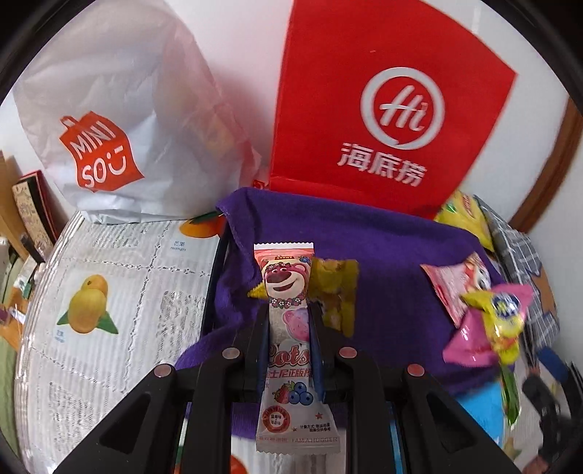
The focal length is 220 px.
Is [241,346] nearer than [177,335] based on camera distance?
Yes

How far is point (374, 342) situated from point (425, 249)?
15.4 cm

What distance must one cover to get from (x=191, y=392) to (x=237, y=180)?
21.0 cm

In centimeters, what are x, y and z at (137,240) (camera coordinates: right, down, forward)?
(-16.4, -1.4, 20.5)

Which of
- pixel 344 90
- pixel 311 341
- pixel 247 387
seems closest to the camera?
pixel 247 387

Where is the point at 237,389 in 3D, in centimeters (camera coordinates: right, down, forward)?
(-1.6, 4.5, 6.3)

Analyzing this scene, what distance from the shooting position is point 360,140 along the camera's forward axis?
18.2cm

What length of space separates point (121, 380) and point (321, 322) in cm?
16.8

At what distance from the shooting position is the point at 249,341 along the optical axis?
84 mm

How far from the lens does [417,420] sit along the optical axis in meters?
0.042

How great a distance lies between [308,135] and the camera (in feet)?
0.602

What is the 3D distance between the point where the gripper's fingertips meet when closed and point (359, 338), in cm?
8.6

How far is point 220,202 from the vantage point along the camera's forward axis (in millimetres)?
201

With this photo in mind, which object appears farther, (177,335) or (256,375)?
(177,335)

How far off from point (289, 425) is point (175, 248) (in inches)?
7.56

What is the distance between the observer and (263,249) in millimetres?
143

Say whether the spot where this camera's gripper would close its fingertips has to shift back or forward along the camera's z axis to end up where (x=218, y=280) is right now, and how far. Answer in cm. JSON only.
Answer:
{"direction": "forward", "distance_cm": 3.0}

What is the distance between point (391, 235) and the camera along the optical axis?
0.824 ft

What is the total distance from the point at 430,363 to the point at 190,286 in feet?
0.783

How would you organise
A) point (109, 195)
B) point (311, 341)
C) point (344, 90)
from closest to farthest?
point (311, 341)
point (344, 90)
point (109, 195)

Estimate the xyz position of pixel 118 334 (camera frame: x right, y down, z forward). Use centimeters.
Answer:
(-14.7, 7.0, 14.4)

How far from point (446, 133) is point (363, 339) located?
215 mm

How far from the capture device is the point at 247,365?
0.233ft

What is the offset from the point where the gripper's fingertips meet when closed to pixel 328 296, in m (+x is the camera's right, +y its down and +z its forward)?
(0.028, -0.005, 0.018)

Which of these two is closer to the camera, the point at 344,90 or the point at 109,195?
the point at 344,90

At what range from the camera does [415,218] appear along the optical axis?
240 millimetres

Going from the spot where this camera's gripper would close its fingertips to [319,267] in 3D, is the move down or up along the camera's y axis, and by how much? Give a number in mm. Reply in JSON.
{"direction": "up", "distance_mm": 26}
